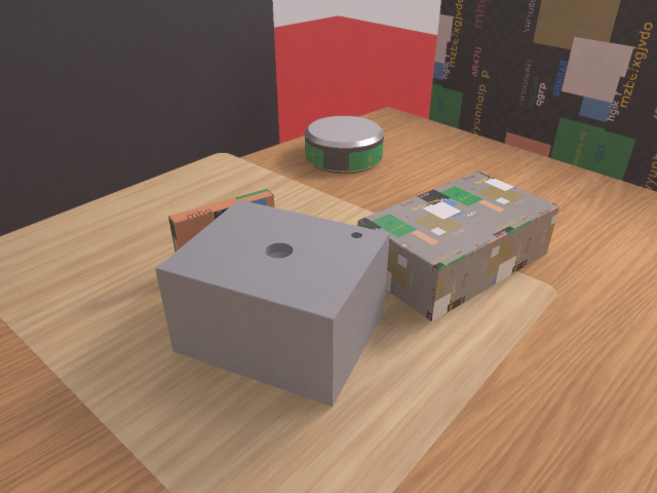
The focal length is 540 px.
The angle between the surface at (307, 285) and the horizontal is 0 degrees.
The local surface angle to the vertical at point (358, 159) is 0 degrees.
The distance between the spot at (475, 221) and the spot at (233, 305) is 193 mm.
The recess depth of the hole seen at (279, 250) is 6 mm.
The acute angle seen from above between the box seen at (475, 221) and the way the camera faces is 52 degrees.
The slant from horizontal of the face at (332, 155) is 90 degrees.
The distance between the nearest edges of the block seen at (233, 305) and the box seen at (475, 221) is 18 mm.
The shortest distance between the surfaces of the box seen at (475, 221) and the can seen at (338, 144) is 126 mm.
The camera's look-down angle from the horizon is 33 degrees.
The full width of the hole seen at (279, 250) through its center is 17 mm.
